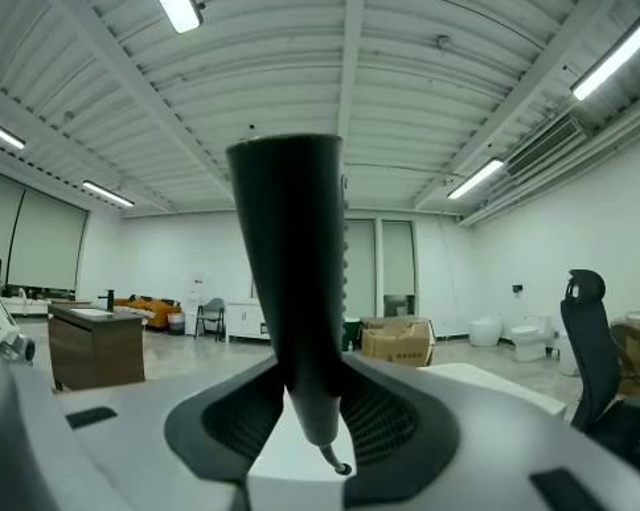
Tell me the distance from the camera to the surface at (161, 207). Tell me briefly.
Depth: 3.66 m.
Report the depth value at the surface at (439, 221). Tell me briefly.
Estimated at 4.14 m.
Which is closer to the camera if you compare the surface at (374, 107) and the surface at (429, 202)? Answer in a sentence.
The surface at (374, 107) sits closer.
